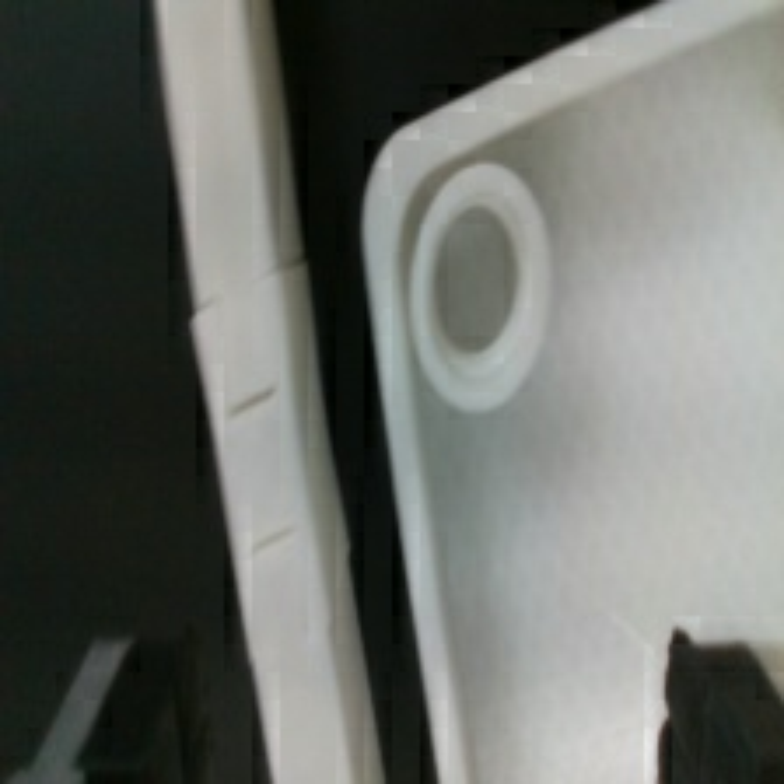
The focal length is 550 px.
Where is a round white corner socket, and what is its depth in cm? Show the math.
Pixel: (484, 379)
Edge pixels: (411, 288), (547, 288)
Size in pixels = 547 - 411 = 136 px
Actual size ≈ 3.2 cm
Distance from the camera = focal length * actual size / size in pixels = 550 * 3.2 / 136 = 12.9 cm
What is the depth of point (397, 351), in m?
0.134
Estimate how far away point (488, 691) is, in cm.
16.6
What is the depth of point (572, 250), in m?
0.154
